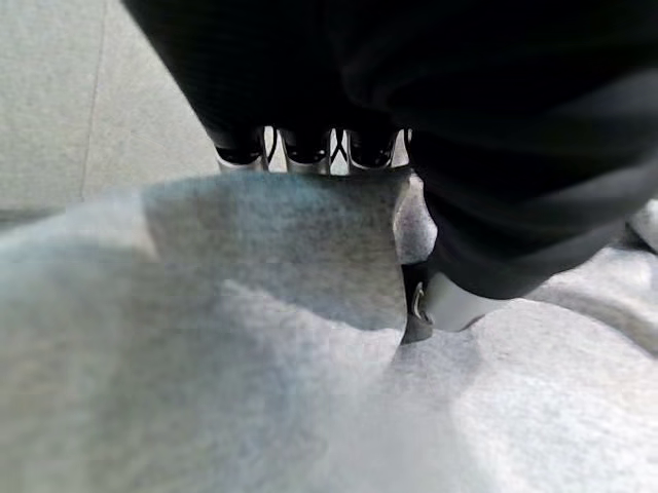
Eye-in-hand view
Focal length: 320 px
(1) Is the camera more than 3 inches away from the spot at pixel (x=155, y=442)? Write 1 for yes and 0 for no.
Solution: 1
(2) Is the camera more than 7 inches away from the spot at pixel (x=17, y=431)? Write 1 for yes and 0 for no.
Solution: 0
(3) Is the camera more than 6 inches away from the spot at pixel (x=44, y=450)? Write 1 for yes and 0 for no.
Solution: 0
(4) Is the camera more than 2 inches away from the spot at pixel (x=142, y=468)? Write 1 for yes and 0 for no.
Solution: 1
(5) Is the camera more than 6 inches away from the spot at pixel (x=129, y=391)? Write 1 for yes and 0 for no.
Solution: 0
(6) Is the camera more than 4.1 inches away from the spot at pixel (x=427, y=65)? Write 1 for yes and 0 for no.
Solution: 0
